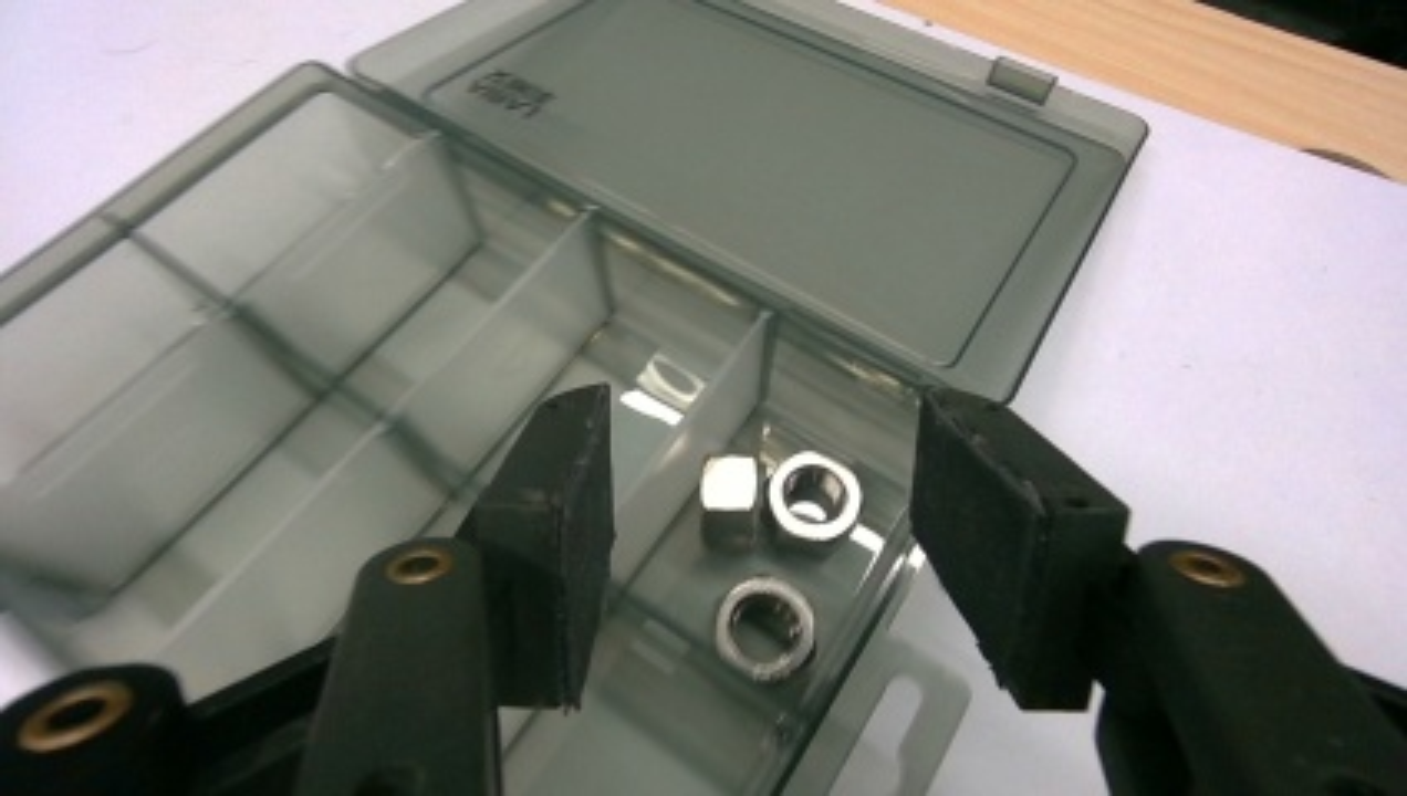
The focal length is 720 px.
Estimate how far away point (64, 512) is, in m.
0.145
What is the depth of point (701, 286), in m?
0.174
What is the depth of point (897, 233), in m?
0.206
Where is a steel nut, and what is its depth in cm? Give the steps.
Position in the image: (731, 485)
Endpoints: (705, 504), (758, 504)
Size in pixels = 758 - 705 = 53 px
True size ~ 1.1 cm
Distance from the camera = focal length * true size / size in pixels = 720 * 1.1 / 53 = 14.9 cm
